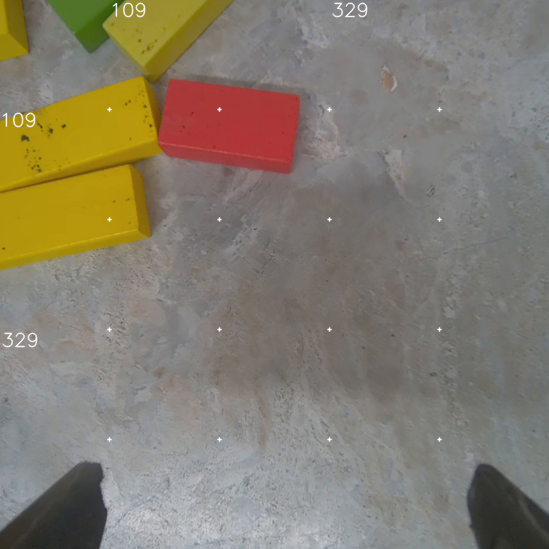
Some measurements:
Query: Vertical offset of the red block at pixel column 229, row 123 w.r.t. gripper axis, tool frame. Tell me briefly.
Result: You need 6.6 cm up.
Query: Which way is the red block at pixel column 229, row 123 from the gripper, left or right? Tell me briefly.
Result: The red block at pixel column 229, row 123? left.
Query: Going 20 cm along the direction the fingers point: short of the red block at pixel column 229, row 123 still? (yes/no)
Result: no
